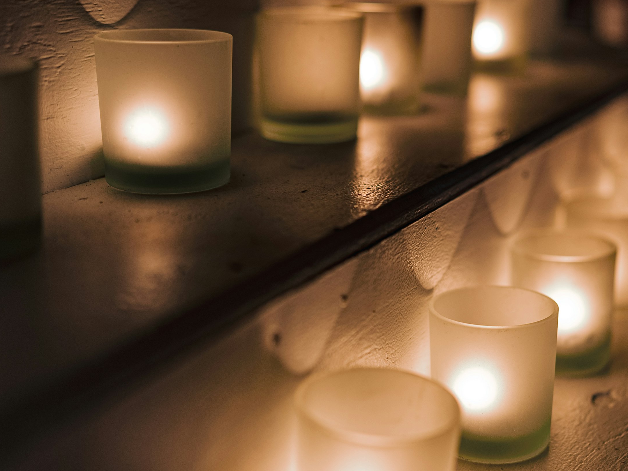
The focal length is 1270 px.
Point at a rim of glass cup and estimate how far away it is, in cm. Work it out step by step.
Location: (377, 437)
Opposite edges: (295, 404), (459, 419)
Size in pixels = sqrt((459 - 295)^2 + (419 - 404)^2) = 165 px
Actual size: about 5.8 cm
Depth = focal length * actual size / size in pixels = 1270 * 5.8 / 165 = 44.6 cm
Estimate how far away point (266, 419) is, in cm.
47.1
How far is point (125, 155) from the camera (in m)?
0.525
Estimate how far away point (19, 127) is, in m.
0.454
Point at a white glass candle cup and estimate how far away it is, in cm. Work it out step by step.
Location: (497, 366)
Opposite edges: (483, 286), (512, 461)
Size in pixels = sqrt((512 - 483)^2 + (461 - 286)^2) = 177 px
Actual size: about 7.5 cm
Depth = focal length * actual size / size in pixels = 1270 * 7.5 / 177 = 53.8 cm
